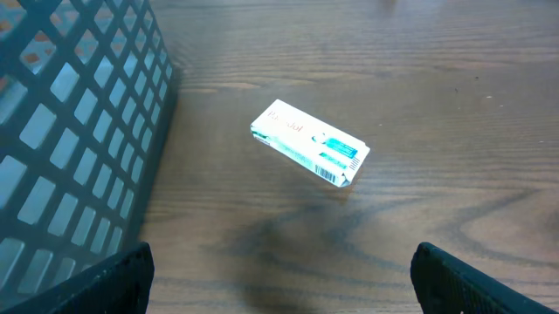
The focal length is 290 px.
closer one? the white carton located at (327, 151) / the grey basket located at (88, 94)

The grey basket, by the look of it.

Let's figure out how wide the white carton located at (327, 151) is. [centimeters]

I'd say 5.4 centimeters.

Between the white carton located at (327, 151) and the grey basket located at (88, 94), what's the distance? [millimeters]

Straight line: 215 millimeters.

